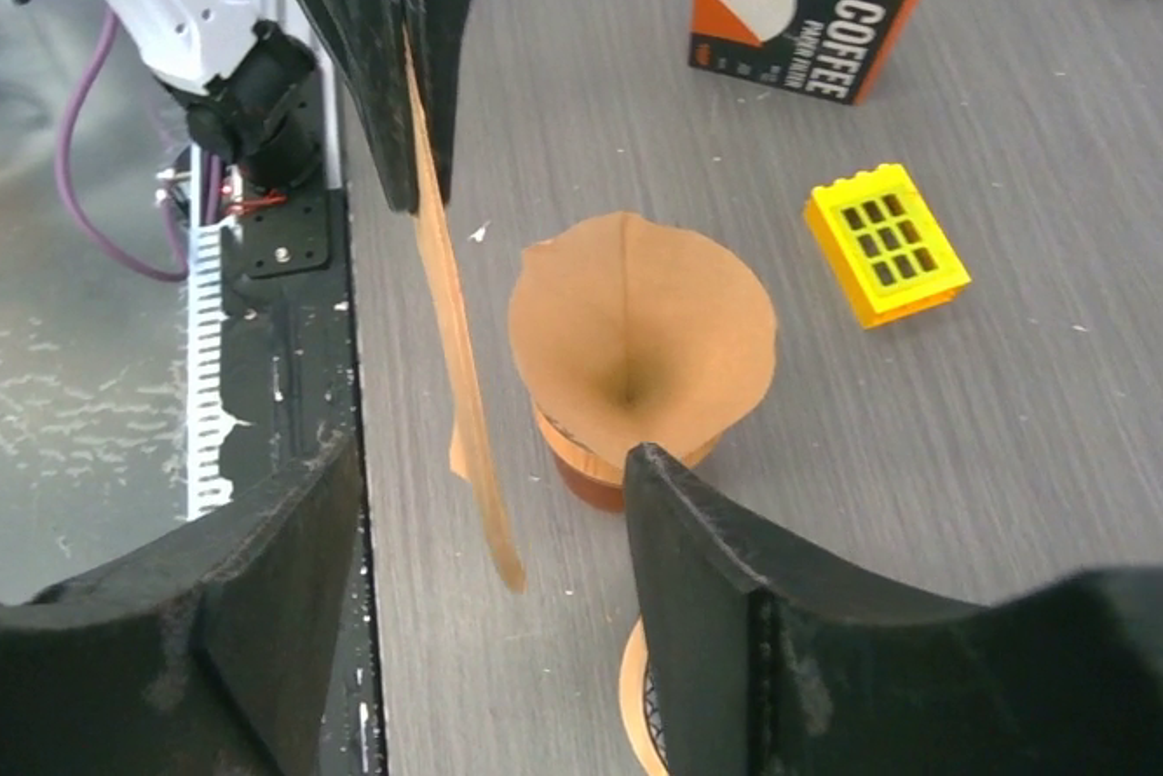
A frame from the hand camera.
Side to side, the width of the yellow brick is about 70 mm.
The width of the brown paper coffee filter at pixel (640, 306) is 105 mm.
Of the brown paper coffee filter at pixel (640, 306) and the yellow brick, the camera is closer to the brown paper coffee filter.
